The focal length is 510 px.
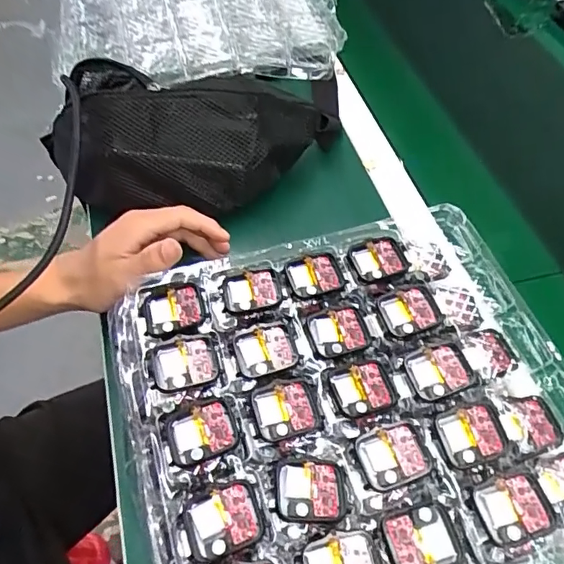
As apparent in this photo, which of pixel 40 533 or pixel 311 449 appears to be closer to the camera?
pixel 311 449

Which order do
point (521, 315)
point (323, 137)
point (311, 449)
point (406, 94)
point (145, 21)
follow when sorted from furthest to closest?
point (406, 94), point (145, 21), point (323, 137), point (521, 315), point (311, 449)

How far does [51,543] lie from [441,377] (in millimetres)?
419

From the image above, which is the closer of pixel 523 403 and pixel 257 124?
pixel 523 403

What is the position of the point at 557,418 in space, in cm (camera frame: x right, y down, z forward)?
(19.0, 9.4, 35.0)

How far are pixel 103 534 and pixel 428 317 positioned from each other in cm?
87.9

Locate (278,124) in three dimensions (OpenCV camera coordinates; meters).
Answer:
(-0.003, -0.148, 0.478)

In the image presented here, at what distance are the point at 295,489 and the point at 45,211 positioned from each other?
1331 mm

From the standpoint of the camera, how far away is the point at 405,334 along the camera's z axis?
374 mm

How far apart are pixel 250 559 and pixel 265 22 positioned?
0.579 metres

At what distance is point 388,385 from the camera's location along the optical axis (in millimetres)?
356

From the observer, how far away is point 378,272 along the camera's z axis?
1.330 ft

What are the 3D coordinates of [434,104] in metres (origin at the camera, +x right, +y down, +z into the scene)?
(0.268, -0.312, 0.895)

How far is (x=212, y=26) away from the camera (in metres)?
0.603

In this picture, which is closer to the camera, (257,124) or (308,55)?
(257,124)

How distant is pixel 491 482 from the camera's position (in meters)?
0.315

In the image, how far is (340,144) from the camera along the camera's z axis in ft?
1.830

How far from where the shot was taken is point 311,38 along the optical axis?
602 mm

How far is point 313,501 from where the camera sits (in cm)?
30.8

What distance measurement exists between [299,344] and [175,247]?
11.6 cm

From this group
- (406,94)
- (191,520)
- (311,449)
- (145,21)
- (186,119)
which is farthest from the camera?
(406,94)

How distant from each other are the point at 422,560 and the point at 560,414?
0.145 m

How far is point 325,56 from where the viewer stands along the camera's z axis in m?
0.601
